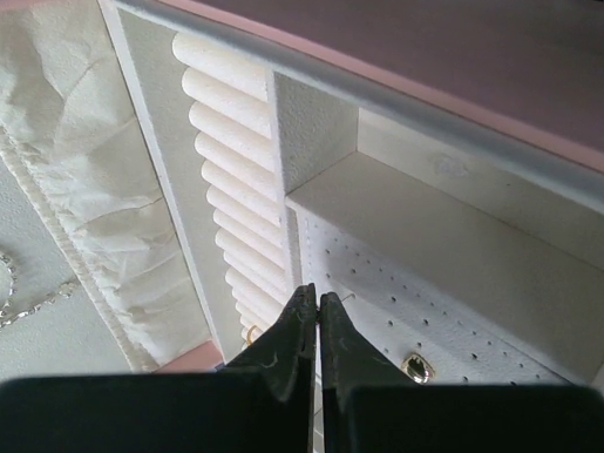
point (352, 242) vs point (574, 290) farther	point (352, 242)
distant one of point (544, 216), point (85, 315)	point (85, 315)
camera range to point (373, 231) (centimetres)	13.4
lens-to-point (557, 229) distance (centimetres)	12.1
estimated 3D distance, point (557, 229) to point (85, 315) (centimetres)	22.1
